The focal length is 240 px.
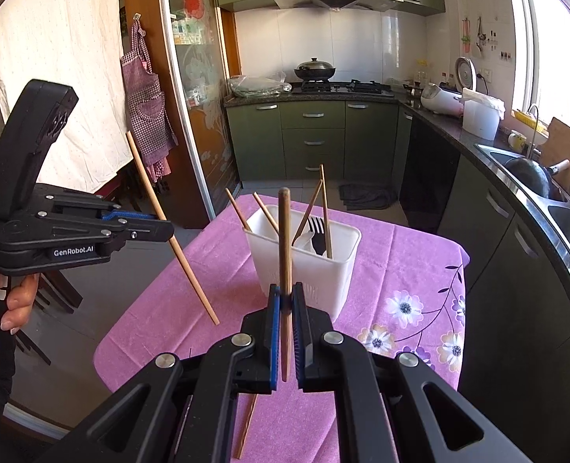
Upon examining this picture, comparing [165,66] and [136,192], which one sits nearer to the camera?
[165,66]

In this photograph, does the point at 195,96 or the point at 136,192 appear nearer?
the point at 195,96

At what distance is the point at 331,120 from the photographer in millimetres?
1616

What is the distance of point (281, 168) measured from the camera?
1947mm

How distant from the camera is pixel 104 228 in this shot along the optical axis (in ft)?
0.406

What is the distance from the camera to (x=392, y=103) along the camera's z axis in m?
1.441

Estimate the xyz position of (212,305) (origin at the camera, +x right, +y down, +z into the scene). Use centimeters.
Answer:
(-13.0, 13.3, 40.7)

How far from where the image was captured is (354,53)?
1.649 metres

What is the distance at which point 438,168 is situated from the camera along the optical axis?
3.264 ft

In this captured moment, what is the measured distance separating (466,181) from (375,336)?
0.807 meters

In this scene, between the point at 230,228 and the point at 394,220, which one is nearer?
the point at 230,228

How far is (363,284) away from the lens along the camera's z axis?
0.415 metres

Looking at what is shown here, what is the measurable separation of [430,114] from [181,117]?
1407 millimetres

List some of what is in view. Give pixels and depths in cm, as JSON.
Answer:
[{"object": "black fork", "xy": [317, 234], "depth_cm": 32.8}]

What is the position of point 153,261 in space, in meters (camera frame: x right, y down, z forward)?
(-0.923, 0.210, 1.523)

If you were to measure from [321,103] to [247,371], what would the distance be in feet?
5.812

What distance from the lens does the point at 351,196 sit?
1.889 metres

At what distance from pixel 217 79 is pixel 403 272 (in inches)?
69.60
